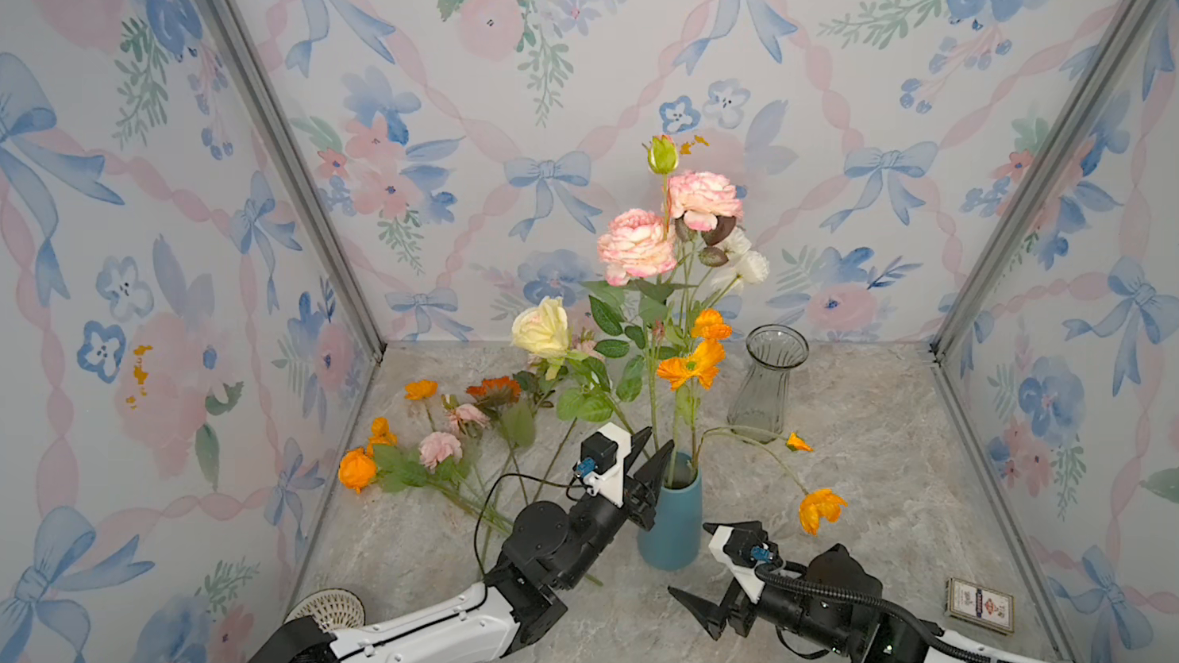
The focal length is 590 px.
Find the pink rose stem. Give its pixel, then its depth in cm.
(433, 449), 99.6 cm
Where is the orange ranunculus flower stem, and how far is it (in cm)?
(380, 460), 101.0 cm
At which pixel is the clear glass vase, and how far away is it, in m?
(757, 410), 1.114 m
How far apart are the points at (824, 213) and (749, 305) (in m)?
0.230
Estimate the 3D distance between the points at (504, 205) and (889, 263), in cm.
71.9
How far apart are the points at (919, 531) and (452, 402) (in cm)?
82.9
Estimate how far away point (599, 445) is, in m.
0.601
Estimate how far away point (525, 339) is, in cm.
63.6
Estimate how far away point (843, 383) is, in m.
1.179
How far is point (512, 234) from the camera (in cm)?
107.3
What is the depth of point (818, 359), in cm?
121.8
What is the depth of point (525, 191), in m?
1.007
